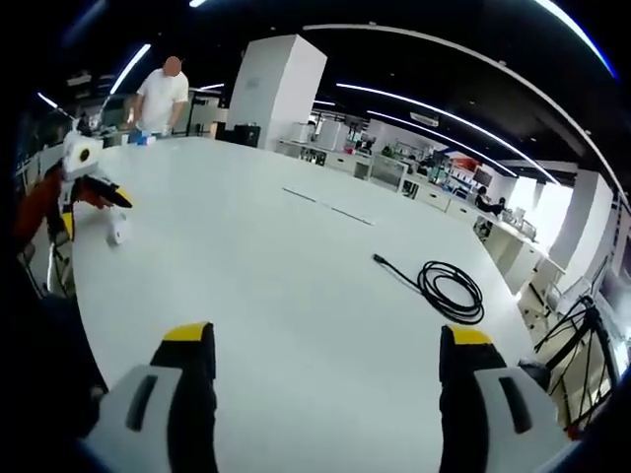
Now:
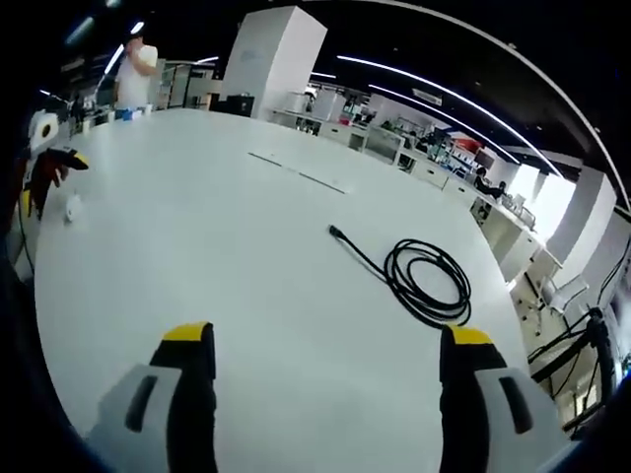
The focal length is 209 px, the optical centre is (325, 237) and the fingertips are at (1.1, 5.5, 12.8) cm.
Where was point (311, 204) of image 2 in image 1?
[351, 236]
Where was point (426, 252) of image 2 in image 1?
[445, 271]
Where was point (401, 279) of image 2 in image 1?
[431, 290]
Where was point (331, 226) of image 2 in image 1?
[375, 254]
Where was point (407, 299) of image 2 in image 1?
[439, 305]
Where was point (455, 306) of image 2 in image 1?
[472, 308]
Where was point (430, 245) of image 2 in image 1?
[447, 264]
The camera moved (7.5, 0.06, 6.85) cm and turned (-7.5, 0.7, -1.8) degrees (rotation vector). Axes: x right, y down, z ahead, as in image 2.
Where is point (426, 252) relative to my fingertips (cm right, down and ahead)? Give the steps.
Same point in image 1: (445, 271)
Lens distortion: too large to triangulate
Depth ≈ 32.9 cm
Right of the camera ≈ 17.3 cm
Down from the camera ≈ 2.6 cm
From the fingertips = (right, down, depth) - fingertips = (17.3, 2.6, 32.9) - (1.1, 5.5, 12.8) = (16.2, -2.9, 20.1) cm
Is that point where the fingertips would close? no
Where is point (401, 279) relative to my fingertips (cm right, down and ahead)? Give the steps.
Same point in image 1: (431, 290)
Lens distortion: too large to triangulate
Depth ≈ 25.9 cm
Right of the camera ≈ 10.0 cm
Down from the camera ≈ 5.5 cm
From the fingertips = (right, down, depth) - fingertips = (10.0, 5.5, 25.9) - (1.1, 5.5, 12.8) = (8.9, 0.0, 13.1) cm
Is that point where the fingertips would close? no
